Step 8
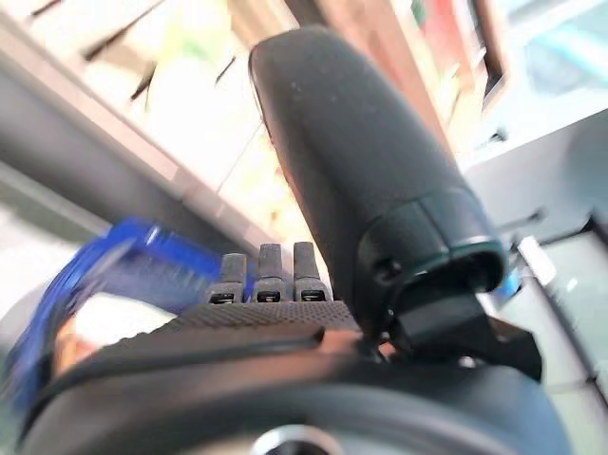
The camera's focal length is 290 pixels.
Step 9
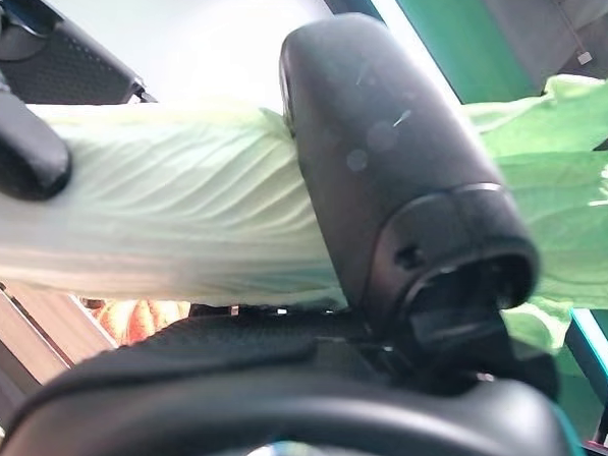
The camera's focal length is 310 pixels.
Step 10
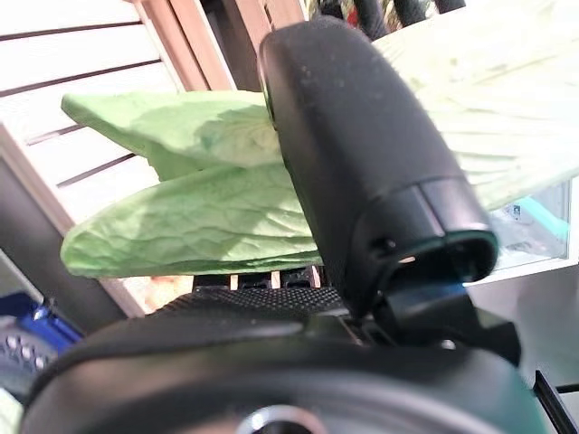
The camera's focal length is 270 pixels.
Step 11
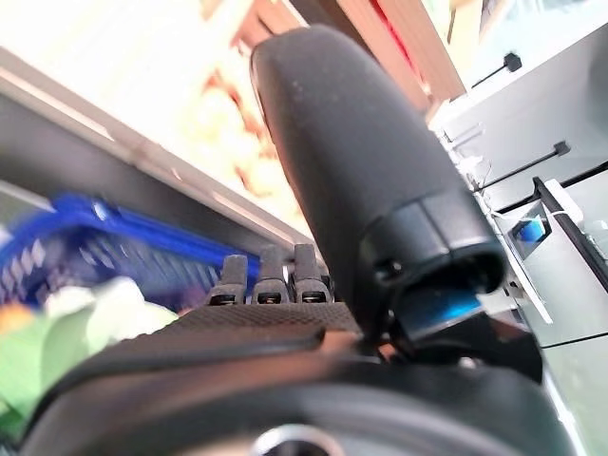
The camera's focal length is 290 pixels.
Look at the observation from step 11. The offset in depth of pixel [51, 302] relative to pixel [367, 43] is -7.5 cm.
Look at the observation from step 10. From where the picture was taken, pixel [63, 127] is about 44.4 cm away.
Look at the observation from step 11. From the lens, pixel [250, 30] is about 53.8 cm away.
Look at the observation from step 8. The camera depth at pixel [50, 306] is 32.2 cm.
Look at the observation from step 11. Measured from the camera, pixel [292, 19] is 51.7 cm away.
